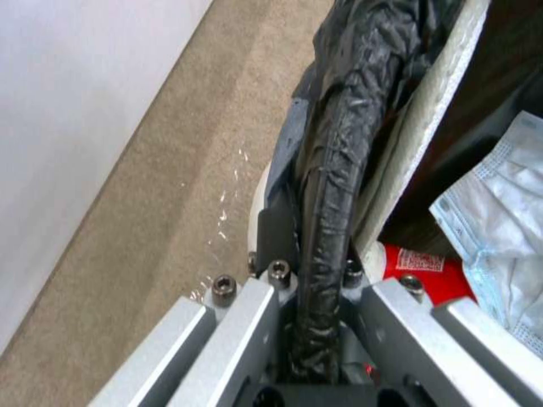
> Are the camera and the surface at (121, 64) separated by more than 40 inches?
no
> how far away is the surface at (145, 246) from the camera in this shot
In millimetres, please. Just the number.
478
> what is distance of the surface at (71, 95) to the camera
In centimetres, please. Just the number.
37.5
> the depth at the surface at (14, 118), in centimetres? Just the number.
30.8
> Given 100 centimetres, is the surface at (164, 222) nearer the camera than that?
yes
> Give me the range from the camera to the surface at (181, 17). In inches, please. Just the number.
23.7
